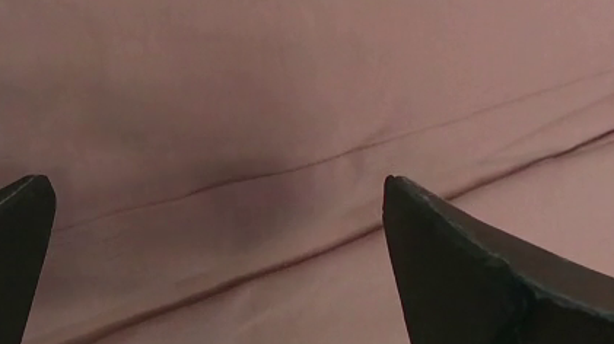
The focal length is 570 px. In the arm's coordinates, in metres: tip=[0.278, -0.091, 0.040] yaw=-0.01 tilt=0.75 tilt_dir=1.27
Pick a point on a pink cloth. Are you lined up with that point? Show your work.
Pink cloth: pixel (482, 31)
Spot straight below the gripper: (199, 167)
Error right in the picture ≈ 0.103 m
Error up in the picture ≈ 0.041 m
Picture right, in the arm's axes = (cos(yaw), sin(yaw)) = (cos(-0.01), sin(-0.01)) = (1.000, -0.010)
Picture up, in the arm's axes = (-sin(yaw), cos(yaw)) = (0.010, 1.000)
Move = error right × picture right + error up × picture up = 0.103 × (1.000, -0.010) + 0.041 × (0.010, 1.000) = (0.103, 0.040) m
Target = tip + move = (0.278, -0.091) + (0.103, 0.040) = (0.381, -0.051) m
Distance to move = √(0.103² + 0.040²) = 0.110 m
Lined up (within 0.02 m)? 0.110 ≥ 0.02, so no
